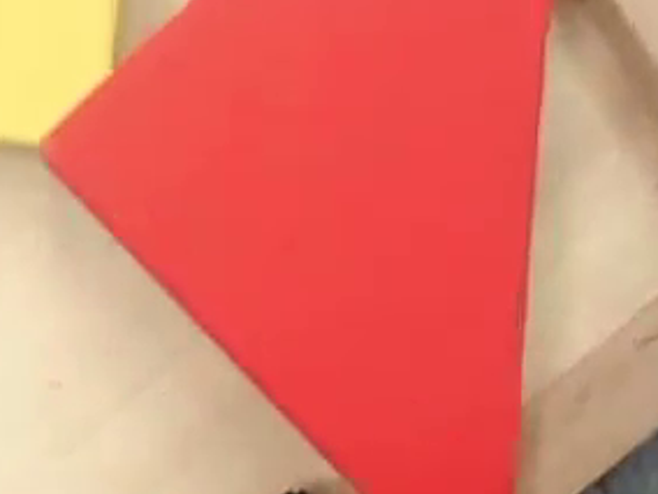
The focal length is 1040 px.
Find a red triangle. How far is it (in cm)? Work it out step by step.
Pixel: (309, 156)
Endpoints: (63, 177), (530, 212)
Size in pixels = sqrt((530 - 63)^2 + (212 - 177)^2) = 468 px
Actual size ≈ 4.6 cm
Distance from the camera = focal length * actual size / size in pixels = 1040 * 4.6 / 468 = 10.2 cm
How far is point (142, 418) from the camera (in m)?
0.117
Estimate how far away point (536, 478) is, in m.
0.119
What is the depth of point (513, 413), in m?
0.110
